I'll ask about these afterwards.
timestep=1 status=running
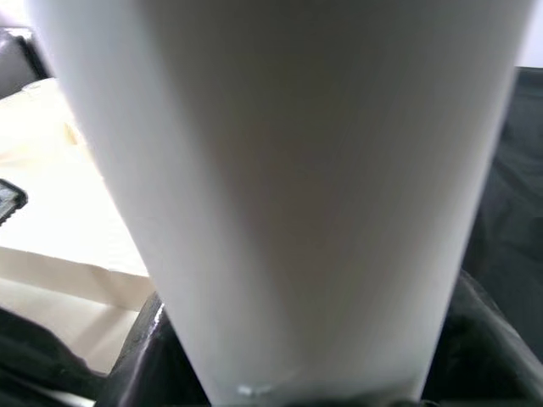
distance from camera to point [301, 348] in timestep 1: 2 in
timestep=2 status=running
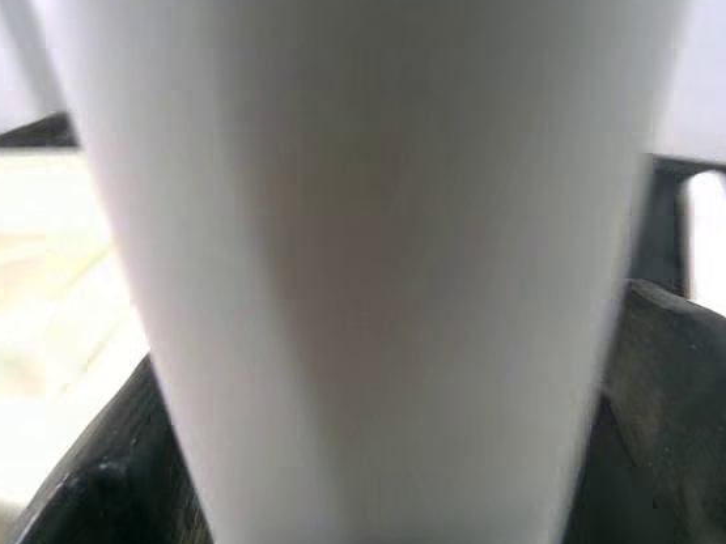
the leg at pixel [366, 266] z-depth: 2 in
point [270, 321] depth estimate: 2 in
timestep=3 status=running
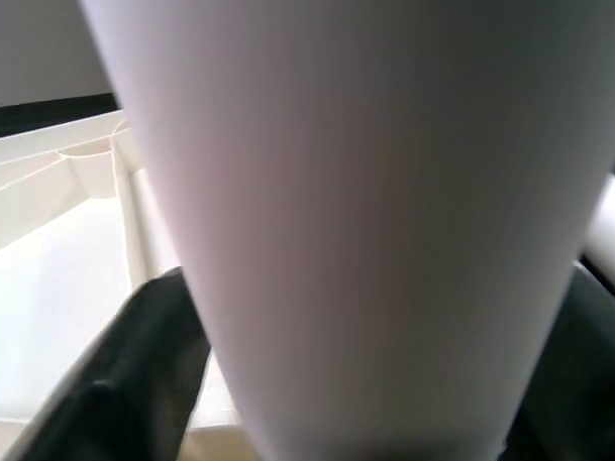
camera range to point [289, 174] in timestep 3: 2 in
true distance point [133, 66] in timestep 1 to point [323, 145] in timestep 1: 1 in
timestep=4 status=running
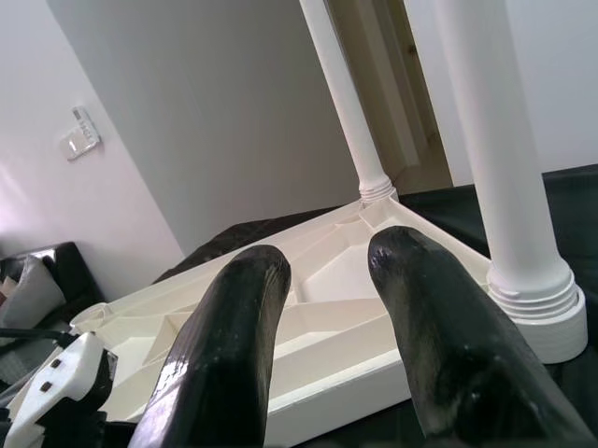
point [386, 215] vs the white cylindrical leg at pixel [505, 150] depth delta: 10 in
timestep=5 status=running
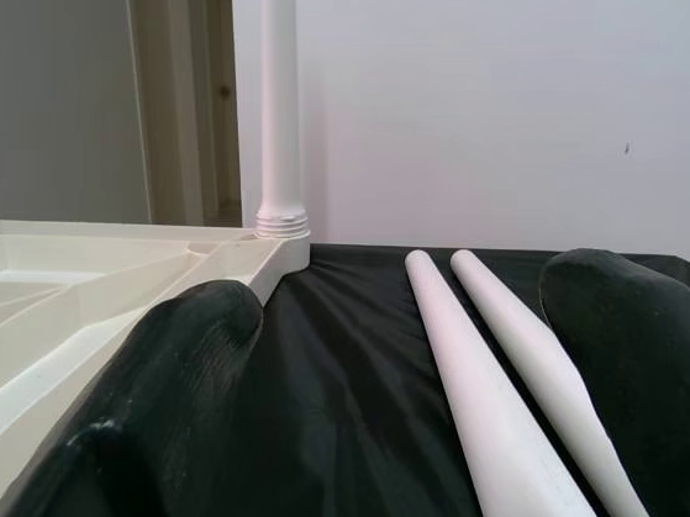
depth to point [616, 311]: 3 in
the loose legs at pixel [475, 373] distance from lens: 11 in
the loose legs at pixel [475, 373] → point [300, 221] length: 11 in
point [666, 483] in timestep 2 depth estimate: 3 in
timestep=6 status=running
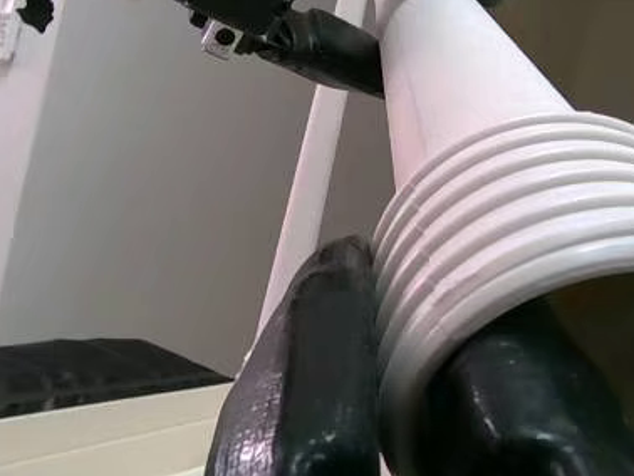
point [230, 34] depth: 8 in
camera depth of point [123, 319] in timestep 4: 18 in
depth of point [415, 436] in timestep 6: 3 in
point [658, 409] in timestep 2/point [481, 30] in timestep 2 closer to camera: Point [481, 30] in timestep 2
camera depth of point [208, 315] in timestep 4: 3 in
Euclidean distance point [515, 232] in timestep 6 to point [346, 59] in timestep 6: 7 in
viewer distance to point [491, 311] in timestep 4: 3 in
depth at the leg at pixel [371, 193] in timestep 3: 2 in
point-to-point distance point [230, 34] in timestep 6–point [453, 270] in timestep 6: 6 in
